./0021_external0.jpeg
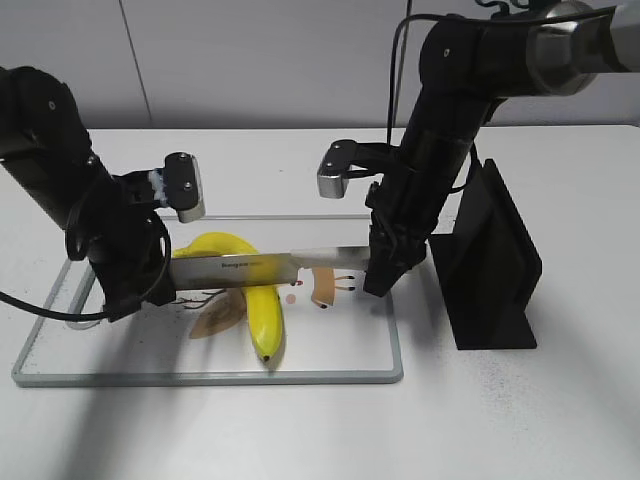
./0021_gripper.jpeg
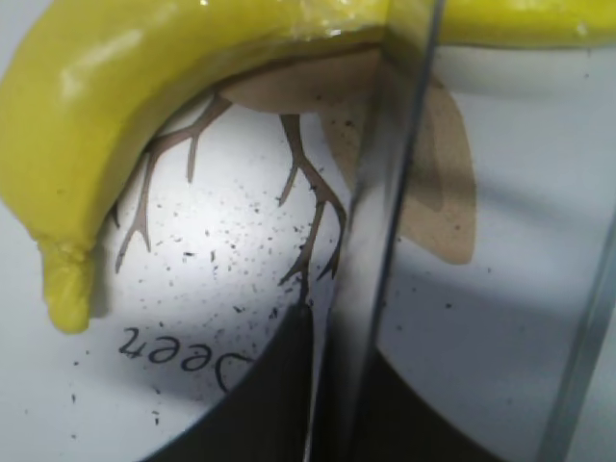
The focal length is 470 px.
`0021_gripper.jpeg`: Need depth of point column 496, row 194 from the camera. 13.5 centimeters
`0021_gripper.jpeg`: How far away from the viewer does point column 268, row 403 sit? 7.5 centimeters
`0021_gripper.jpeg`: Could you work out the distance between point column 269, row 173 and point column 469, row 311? 7.0 centimeters
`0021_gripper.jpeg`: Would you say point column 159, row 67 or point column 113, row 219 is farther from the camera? point column 113, row 219
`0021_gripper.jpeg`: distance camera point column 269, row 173 13.1 centimeters
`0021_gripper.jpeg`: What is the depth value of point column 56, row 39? 9.7 centimeters
